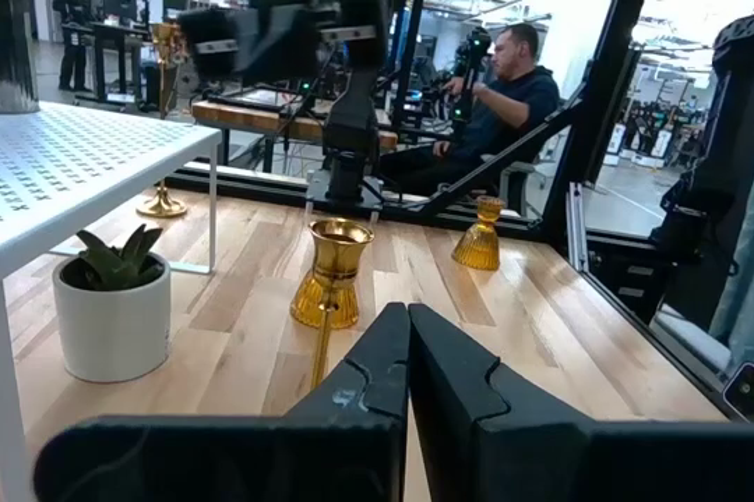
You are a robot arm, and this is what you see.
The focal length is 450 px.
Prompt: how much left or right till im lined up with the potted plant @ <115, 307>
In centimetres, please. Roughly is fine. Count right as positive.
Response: -18

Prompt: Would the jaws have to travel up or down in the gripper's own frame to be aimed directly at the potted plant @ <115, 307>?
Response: down

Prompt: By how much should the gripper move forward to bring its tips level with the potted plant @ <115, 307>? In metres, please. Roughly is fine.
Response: 0.18

